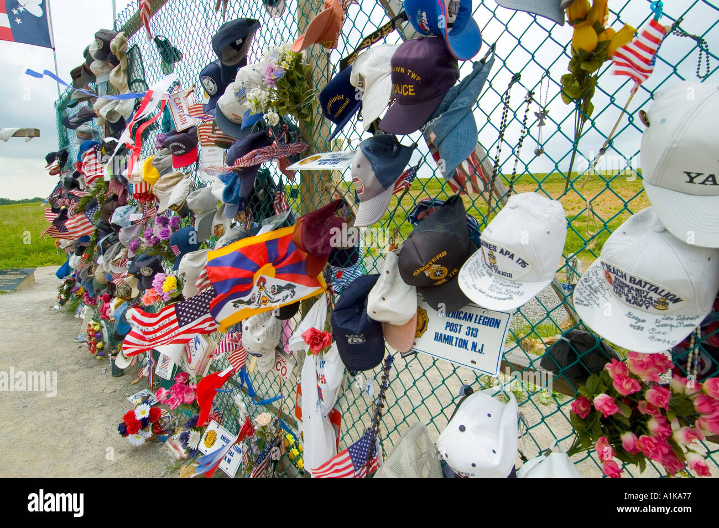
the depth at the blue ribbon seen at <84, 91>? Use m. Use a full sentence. From the lens, the blue ribbon seen at <84, 91> is about 2.094 meters away.
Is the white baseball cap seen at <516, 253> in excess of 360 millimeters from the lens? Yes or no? Yes.
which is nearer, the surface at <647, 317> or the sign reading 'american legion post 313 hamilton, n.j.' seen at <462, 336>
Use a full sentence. Of the surface at <647, 317> and the sign reading 'american legion post 313 hamilton, n.j.' seen at <462, 336>, nearest the camera position is the surface at <647, 317>.
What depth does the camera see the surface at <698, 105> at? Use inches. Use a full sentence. The camera sees the surface at <698, 105> at a depth of 25.4 inches.
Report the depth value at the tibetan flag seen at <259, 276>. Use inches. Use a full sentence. The estimated depth of the tibetan flag seen at <259, 276> from the camera is 55.5 inches.
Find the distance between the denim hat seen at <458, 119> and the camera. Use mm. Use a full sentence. The range from the camera to the denim hat seen at <458, 119> is 929 millimeters.
